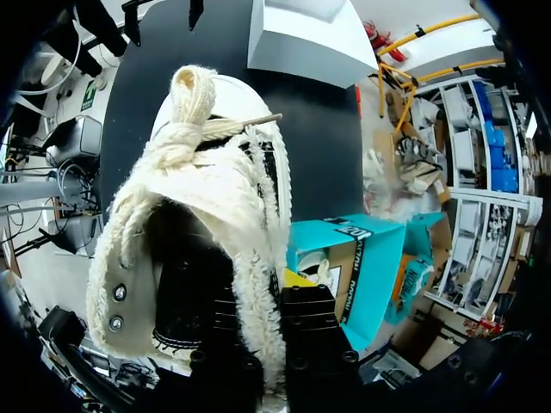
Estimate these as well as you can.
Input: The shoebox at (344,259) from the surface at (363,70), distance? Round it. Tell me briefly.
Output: 51 cm or so.
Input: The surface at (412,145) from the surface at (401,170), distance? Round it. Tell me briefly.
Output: 26 cm or so.
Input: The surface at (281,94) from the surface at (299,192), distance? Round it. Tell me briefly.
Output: 24 cm or so.
